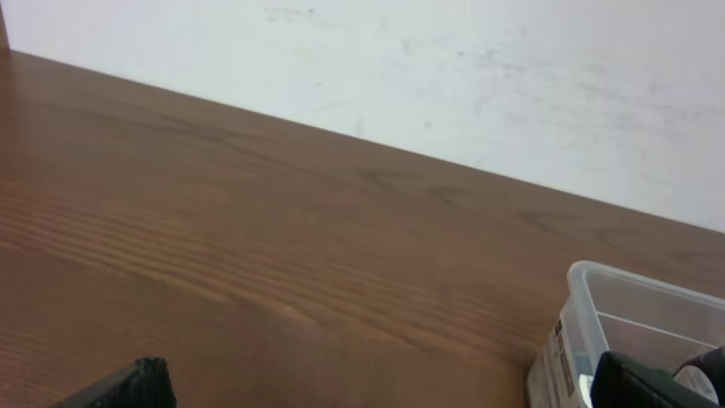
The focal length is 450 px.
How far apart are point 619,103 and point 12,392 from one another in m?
0.640

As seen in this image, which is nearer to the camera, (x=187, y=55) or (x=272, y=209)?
(x=272, y=209)

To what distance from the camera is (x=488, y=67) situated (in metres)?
0.554

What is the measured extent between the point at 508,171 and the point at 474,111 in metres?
0.100

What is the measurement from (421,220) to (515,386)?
0.677 feet

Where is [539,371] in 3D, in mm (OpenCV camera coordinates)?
(118, 112, 287)

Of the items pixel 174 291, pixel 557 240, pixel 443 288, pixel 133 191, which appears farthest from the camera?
pixel 557 240

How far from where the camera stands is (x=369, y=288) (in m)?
0.367

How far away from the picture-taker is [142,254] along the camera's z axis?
0.346m

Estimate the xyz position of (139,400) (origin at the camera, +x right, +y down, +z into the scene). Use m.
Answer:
(-0.043, 0.038, 0.084)

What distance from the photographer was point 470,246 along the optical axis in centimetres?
45.0

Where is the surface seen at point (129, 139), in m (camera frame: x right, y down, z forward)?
(-0.257, -0.070, 0.493)

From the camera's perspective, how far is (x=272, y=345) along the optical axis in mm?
297

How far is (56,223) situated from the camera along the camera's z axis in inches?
14.03

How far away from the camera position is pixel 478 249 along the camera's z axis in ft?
1.471

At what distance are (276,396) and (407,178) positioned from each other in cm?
33.9

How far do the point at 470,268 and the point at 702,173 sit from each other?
1.298 feet

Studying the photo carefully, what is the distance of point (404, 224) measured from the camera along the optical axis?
46.1 centimetres

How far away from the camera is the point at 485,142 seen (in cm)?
60.0

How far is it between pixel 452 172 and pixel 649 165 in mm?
262

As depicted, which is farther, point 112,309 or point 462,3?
point 462,3

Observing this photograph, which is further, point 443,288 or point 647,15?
point 647,15

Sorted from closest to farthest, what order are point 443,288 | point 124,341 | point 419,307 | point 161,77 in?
point 124,341 → point 419,307 → point 443,288 → point 161,77
